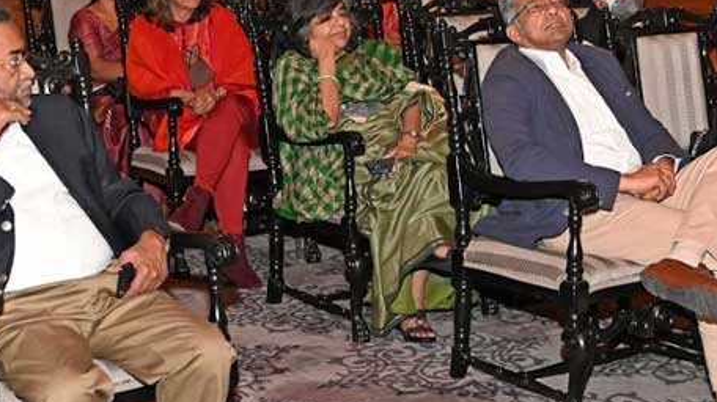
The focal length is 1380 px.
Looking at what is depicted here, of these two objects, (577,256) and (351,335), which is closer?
(577,256)

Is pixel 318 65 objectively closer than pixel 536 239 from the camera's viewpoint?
No

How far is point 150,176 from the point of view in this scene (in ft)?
16.3

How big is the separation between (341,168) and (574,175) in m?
1.06

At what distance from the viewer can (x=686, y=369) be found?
13.5ft

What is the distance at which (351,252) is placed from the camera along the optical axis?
443 centimetres

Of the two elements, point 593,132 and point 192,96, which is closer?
point 593,132

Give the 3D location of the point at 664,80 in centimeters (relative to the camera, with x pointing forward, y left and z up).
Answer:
(441, -98, 39)

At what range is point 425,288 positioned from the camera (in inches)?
177

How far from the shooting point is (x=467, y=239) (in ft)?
13.0

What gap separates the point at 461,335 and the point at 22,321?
1.56 meters

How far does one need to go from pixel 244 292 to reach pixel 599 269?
1647 mm

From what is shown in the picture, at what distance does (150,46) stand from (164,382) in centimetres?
243

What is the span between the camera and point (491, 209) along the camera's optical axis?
406 centimetres

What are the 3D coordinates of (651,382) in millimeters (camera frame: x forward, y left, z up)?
(4019, -850, -526)

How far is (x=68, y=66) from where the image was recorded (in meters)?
3.08

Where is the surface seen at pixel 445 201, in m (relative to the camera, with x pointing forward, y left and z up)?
(4.31, -0.27, 0.00)

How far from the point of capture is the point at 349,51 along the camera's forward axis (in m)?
4.67

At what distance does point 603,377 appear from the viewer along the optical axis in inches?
160

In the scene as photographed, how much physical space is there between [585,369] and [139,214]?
131 centimetres

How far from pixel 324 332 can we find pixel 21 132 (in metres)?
1.75
